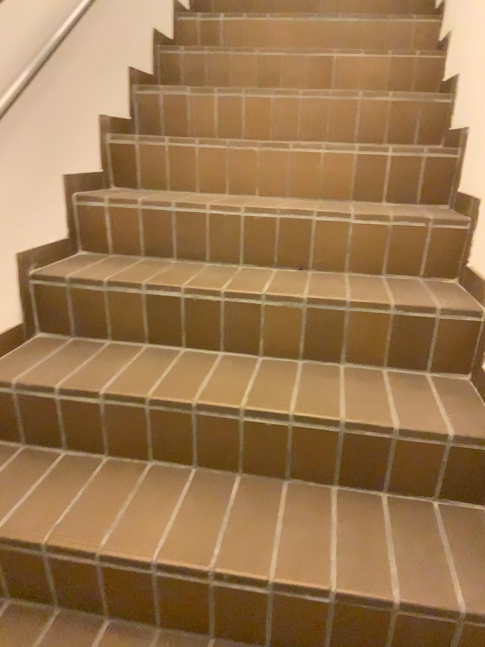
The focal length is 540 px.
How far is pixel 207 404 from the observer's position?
1185 mm

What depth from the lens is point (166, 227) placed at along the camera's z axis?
5.39 feet

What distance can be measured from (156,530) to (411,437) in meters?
0.54

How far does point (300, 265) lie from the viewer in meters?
1.62

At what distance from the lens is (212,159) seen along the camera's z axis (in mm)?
1828

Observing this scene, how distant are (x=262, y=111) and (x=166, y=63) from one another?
0.60m

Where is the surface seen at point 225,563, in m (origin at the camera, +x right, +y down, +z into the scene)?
(-0.03, 0.45, 0.98)

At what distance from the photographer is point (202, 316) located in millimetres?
1410

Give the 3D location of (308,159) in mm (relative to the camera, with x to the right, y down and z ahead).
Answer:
(219, -517, 1782)

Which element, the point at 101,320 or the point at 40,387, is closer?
the point at 40,387

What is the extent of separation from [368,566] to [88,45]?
1673mm

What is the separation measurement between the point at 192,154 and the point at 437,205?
819 mm

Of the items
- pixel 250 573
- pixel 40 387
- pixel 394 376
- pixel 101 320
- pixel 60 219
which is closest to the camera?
pixel 250 573

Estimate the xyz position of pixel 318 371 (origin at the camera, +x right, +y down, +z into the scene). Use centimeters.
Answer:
(19, 14, 136)

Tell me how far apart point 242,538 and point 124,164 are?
1.35 meters

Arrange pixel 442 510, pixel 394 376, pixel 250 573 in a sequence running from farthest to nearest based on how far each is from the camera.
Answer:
pixel 394 376 → pixel 442 510 → pixel 250 573

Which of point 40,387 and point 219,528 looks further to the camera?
point 40,387

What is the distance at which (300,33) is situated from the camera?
2434 millimetres

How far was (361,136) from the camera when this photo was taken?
1950mm

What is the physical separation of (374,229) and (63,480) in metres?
1.04

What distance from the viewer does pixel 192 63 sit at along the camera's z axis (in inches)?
91.7

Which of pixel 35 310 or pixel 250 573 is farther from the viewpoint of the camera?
pixel 35 310

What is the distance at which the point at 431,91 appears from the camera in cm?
206
